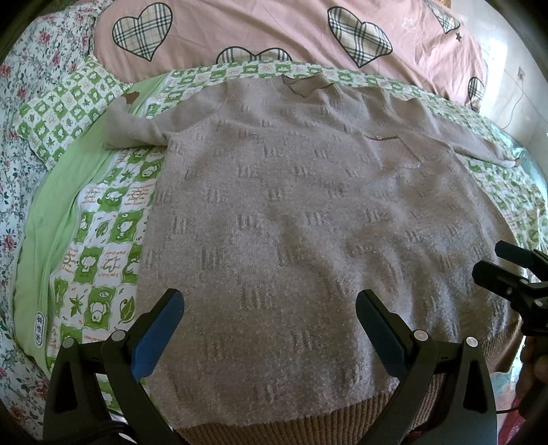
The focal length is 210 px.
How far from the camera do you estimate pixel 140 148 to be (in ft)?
0.946

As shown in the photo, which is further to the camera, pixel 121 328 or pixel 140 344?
pixel 121 328

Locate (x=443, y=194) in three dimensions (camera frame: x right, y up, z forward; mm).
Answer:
(237, 49, 214)

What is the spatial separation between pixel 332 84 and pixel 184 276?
39.7 cm

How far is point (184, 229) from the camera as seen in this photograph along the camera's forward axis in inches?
7.52

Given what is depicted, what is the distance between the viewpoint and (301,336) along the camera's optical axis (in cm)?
13.8

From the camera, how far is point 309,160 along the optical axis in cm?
25.3

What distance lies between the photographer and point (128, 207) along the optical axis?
220 mm

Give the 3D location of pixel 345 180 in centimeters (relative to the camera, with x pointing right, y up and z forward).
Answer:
(9.0, 5.9, 23.6)

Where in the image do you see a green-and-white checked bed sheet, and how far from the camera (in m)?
[102,239], 0.191 m

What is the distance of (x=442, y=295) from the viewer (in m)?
0.146

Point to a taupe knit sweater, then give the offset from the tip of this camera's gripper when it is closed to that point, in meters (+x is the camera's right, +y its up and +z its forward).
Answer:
(308, 212), offset (0.038, 0.052, 0.074)

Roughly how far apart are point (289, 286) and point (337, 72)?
21.90 inches

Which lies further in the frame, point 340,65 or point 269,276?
point 340,65

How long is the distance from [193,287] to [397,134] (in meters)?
0.395

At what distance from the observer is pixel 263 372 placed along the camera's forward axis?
0.125 metres

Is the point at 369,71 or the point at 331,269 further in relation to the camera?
the point at 369,71

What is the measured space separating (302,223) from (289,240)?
0.023 meters

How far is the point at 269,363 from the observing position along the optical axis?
12.9 cm

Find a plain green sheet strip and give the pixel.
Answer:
(45,219)
